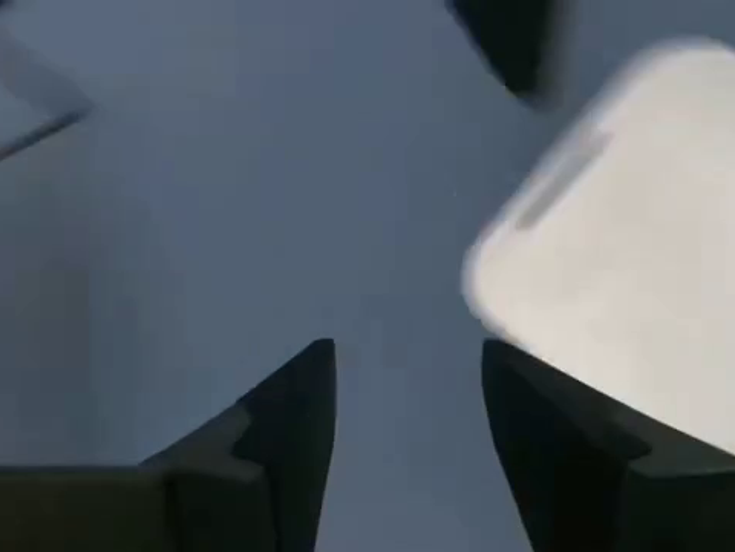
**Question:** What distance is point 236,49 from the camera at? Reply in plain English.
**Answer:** The distance from the camera to point 236,49 is 38 cm.

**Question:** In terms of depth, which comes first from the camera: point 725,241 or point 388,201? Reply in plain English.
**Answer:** Comparing how far point 725,241 and point 388,201 are from the camera, the nearer is point 725,241.

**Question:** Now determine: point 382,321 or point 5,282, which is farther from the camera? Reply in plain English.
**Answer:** Comparing point 5,282 and point 382,321, the more distant object is point 5,282.

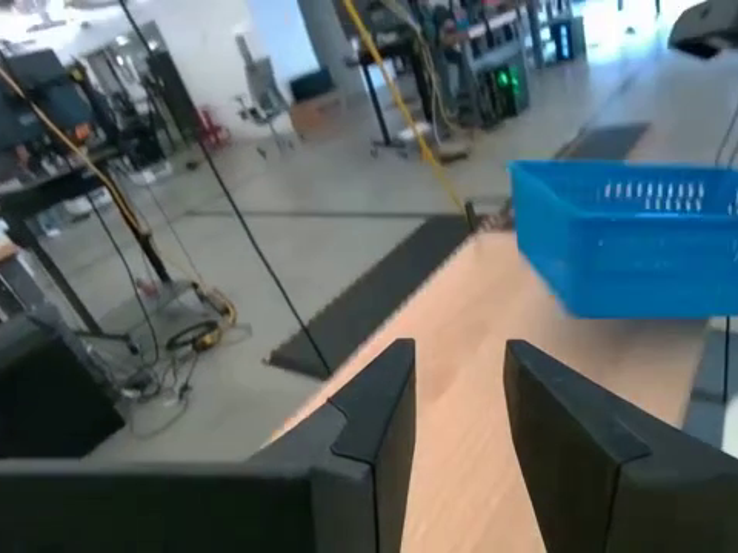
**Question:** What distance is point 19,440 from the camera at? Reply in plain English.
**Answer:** The distance from the camera to point 19,440 is 194 cm.

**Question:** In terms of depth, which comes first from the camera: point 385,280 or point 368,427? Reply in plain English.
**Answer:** Comparing how far point 385,280 and point 368,427 are from the camera, the nearer is point 368,427.

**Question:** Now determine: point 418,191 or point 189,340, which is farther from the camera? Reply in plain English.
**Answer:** Comparing point 189,340 and point 418,191, the more distant object is point 418,191.

